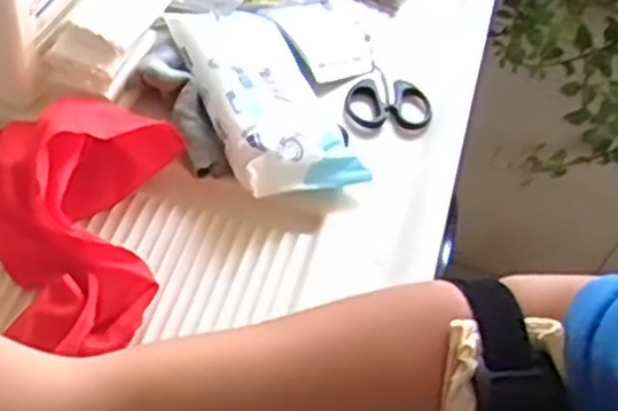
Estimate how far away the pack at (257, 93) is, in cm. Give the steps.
Endpoints: (201, 14), (315, 191)
Physical size ≈ 16.4 cm
Size in pixels = √((315 − 201)² + (191 − 14)²) = 211 px
Focal length ≈ 830 px
Distance from the camera = focal length × physical size / size in pixels = 830 × 16.4 / 211 = 64.5 cm
